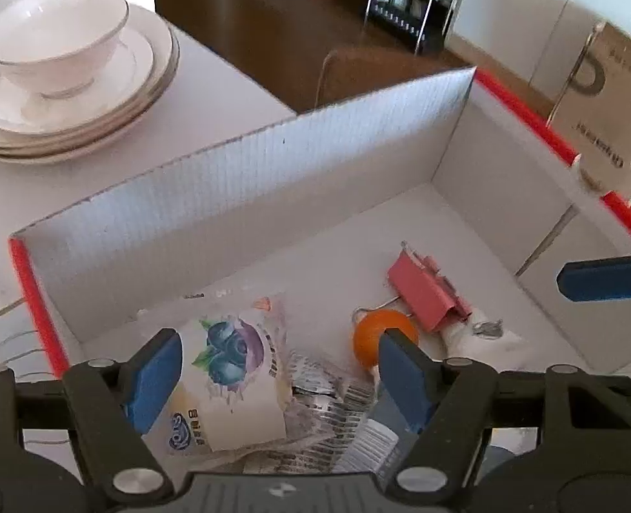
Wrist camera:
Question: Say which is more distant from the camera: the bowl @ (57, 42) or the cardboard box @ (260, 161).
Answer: the bowl

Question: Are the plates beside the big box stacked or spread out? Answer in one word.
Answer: Stacked

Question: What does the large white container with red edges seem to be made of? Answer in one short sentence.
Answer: It seems to be made of corrugated cardboard.

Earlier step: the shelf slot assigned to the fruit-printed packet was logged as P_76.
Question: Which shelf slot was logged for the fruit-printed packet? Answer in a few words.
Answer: Slot P_76

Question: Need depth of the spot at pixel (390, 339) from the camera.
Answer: about 132 mm

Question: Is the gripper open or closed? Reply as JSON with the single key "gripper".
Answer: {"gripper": "open"}

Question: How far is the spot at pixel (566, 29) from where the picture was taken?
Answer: about 1433 mm

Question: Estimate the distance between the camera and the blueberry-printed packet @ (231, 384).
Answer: about 212 mm

